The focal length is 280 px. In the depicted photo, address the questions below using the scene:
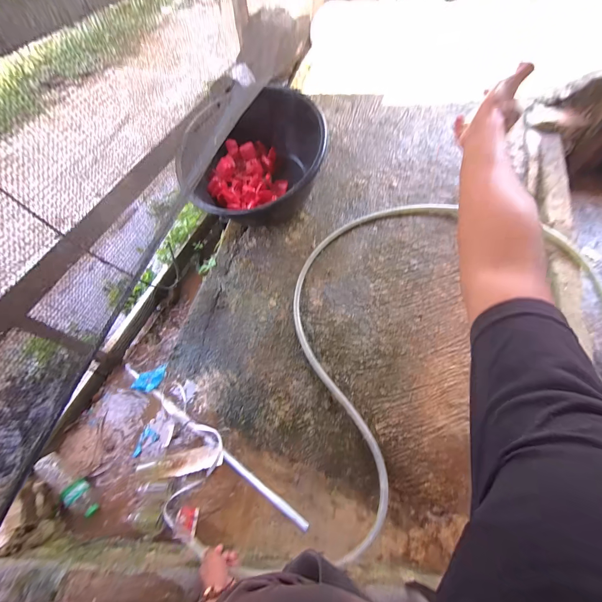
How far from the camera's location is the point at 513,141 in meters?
1.020

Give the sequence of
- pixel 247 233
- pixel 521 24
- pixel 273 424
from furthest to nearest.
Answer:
pixel 521 24
pixel 247 233
pixel 273 424

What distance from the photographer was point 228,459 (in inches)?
33.93

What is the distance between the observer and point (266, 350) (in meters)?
0.974

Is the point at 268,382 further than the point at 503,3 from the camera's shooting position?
No

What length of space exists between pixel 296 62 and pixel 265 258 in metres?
1.023

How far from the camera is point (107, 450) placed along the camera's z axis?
2.918 feet

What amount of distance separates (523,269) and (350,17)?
1.963m

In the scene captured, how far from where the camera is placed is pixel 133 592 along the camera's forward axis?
0.599 m

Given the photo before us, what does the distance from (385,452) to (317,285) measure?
57.4cm

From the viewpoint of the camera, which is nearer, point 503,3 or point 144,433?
point 144,433

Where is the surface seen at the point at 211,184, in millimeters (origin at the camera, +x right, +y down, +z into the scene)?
(-363, -472, 1120)

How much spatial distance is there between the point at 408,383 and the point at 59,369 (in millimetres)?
1293

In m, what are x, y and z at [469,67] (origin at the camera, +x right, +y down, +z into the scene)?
(0.843, -1.169, 1.381)

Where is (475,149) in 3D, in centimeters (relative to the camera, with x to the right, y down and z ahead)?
(24.5, -21.3, 38.8)

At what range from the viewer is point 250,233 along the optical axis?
3.768ft

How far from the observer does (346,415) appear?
33.93 inches

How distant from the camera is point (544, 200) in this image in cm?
91.5

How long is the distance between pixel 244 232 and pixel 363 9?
4.876 feet

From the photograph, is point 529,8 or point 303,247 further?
point 529,8

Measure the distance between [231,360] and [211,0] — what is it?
127.6 centimetres

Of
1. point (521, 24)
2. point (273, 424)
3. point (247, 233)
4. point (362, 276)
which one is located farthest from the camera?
point (521, 24)

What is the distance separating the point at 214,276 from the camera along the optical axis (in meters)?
1.101
